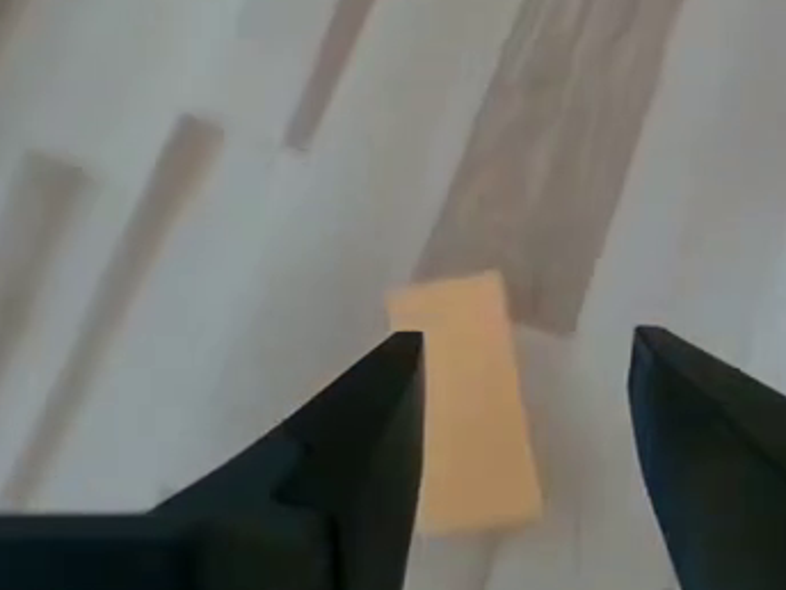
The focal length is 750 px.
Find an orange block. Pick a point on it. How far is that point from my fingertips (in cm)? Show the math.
Where the fingertips would meet: pixel (528, 363), depth ≈ 10.9 cm
Orange block: pixel (467, 435), depth ≈ 18.8 cm
Forward = object depth - fingertip depth = 18.8 - 10.9 = 7.9 cm
Right of the fingertips ≈ -0.8 cm
Down from the fingertips ≈ 3.2 cm
Straight-line distance = sqrt(forward^2 + right^2 + down^2) = sqrt(7.9^2 + (-0.8)^2 + 3.2^2) = 8.6 cm
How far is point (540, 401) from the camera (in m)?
0.203
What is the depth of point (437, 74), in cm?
23.7
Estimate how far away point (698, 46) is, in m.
0.228
